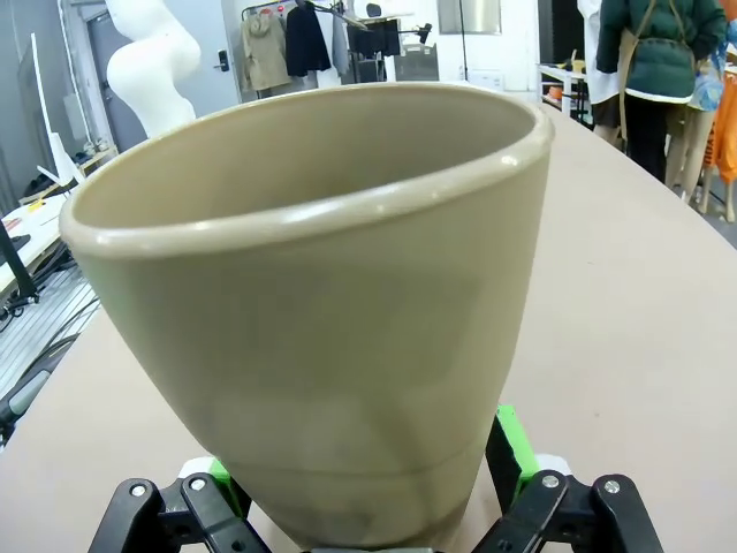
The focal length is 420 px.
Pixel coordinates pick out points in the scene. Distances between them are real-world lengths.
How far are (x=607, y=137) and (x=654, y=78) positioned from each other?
0.694 meters

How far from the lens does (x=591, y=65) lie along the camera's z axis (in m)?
1.692

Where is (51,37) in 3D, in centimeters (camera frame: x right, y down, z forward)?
(-257.6, -204.3, 219.0)

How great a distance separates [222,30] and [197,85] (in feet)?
2.063

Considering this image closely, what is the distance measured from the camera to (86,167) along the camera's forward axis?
252.1 centimetres

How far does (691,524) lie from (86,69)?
5.055 meters

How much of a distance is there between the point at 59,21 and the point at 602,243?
158.42 inches

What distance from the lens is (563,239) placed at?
0.330 m

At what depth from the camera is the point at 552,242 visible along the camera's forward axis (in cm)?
32.6

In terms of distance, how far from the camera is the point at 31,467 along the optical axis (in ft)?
0.612

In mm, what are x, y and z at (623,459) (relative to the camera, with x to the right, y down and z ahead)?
(122, 81, 164)

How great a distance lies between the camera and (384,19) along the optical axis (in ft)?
1.736

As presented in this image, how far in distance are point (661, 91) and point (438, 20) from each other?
270.6cm

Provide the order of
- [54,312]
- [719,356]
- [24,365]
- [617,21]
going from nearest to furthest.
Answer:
[719,356] → [24,365] → [54,312] → [617,21]

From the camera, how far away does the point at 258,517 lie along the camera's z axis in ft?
0.547

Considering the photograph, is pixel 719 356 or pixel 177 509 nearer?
pixel 177 509

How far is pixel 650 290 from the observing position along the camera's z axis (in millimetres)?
259

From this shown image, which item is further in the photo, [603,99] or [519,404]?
[603,99]

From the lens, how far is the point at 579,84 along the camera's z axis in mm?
2340

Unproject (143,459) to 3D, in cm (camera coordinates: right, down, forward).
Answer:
(-12.6, 9.3, 19.6)

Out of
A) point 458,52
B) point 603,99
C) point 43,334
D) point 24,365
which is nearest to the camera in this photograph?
point 24,365

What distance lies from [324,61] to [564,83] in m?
2.211
